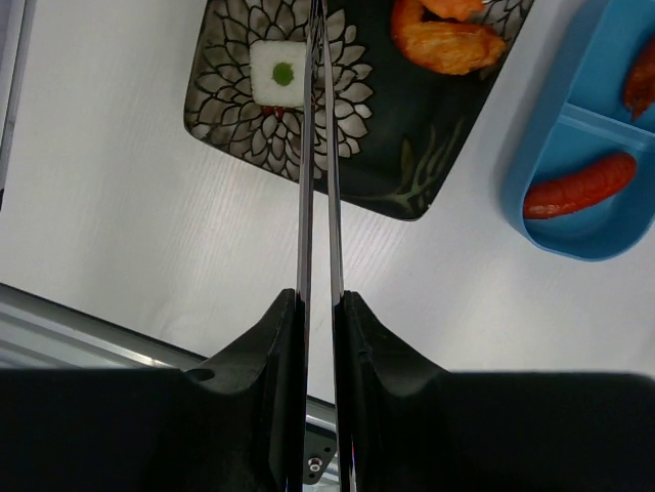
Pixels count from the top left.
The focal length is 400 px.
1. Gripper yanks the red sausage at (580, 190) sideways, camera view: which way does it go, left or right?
left
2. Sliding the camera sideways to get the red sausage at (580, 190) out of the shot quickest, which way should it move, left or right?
left
